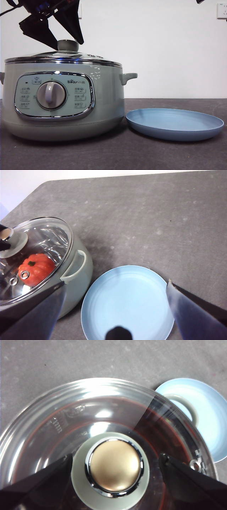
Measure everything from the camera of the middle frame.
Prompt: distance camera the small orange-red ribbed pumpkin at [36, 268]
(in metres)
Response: About 0.358 m from the camera.

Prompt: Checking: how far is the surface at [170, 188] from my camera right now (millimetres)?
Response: The depth is 586 mm.

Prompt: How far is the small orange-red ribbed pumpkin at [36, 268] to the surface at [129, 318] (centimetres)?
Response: roughly 23.1 cm

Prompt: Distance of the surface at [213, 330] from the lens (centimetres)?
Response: It's 7.9 cm away.

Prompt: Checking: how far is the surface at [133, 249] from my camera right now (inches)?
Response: 17.9 in from the camera.

